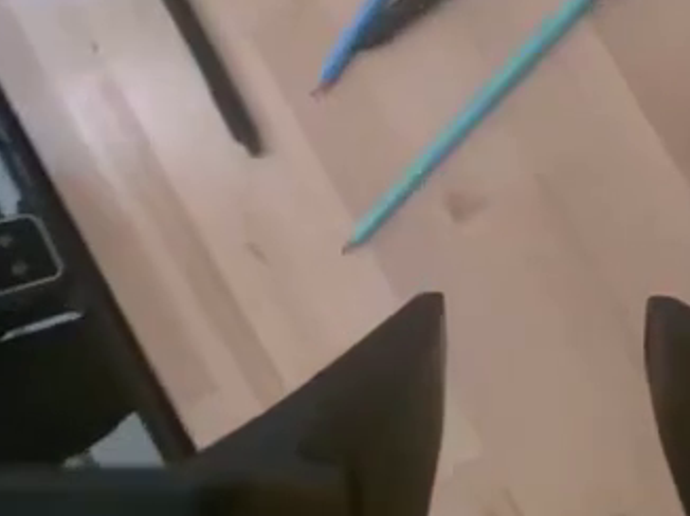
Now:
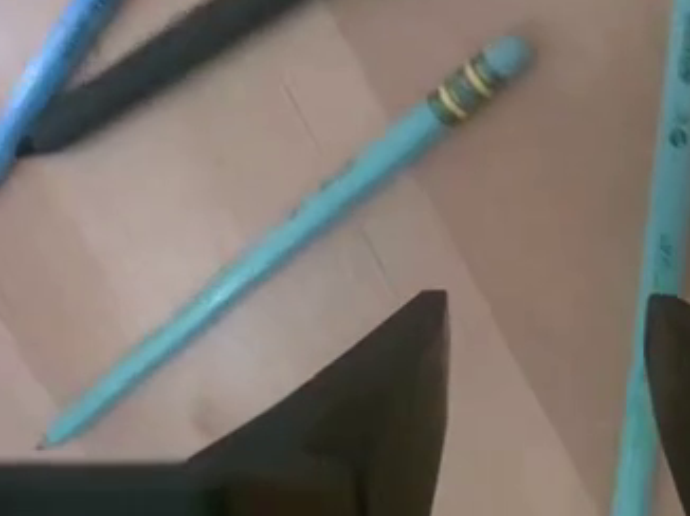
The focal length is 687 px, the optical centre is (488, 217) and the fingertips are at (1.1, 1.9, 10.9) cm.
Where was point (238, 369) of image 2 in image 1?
[477, 167]
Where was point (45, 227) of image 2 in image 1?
[361, 98]
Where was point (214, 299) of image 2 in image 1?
[465, 121]
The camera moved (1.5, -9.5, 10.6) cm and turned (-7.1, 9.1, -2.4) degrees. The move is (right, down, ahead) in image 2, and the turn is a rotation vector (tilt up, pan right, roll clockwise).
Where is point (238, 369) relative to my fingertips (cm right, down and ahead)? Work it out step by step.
Match in image 1: (477, 167)
Lens distortion: small
With the camera's turn undone = (477, 167) rotated by (7.1, -9.1, 2.4) degrees = (369, 76)
Disparity in y = 76 − 369 = -293 px
Pixels from centre = 76 − 217 = -141 px
Depth = (focal length × move down − pixels from centre × move ahead) ÷ disparity = (687 × (-9.5) − (-141) × 10.6) ÷ (-293) = (-6526.5 − (-1494.6)) ÷ (-293) = -5031.9 ÷ (-293) = 17.2 cm
Right of the camera = (x − centre x) × depth ÷ focal length = (238 − 488) × 17.2 ÷ 687 = -6.3 cm
Down from the camera = (y − centre y) × depth ÷ focal length = (369 − 217) × 17.2 ÷ 687 = 3.8 cm
Offset = (right, down, depth) − fingertips = (-6.3, 3.8, 17.2) − (1.1, 1.9, 10.9) = (-7.4, 1.9, 6.3) cm
Would the fingertips close on that exact spot? no
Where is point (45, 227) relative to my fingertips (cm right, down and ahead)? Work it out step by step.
Match in image 1: (361, 98)
Lens distortion: small
With the camera's turn undone = (361, 98) rotated by (7.1, -9.1, 2.4) degrees = (245, -8)
Disparity in y = -8 − 227 = -235 px
Pixels from centre = -8 − 217 = -225 px
Depth = (focal length × move down − pixels from centre × move ahead) ÷ disparity = (687 × (-9.5) − (-225) × 10.6) ÷ (-235) = (-6526.5 − (-2385)) ÷ (-235) = -4141.5 ÷ (-235) = 17.6 cm
Right of the camera = (x − centre x) × depth ÷ focal length = (45 − 488) × 17.6 ÷ 687 = -11.3 cm
Down from the camera = (y − centre y) × depth ÷ focal length = (227 − 217) × 17.6 ÷ 687 = 0.3 cm
Offset = (right, down, depth) − fingertips = (-11.3, 0.3, 17.6) − (1.1, 1.9, 10.9) = (-12.4, -1.6, 6.7) cm
Would the fingertips close on that exact spot? no
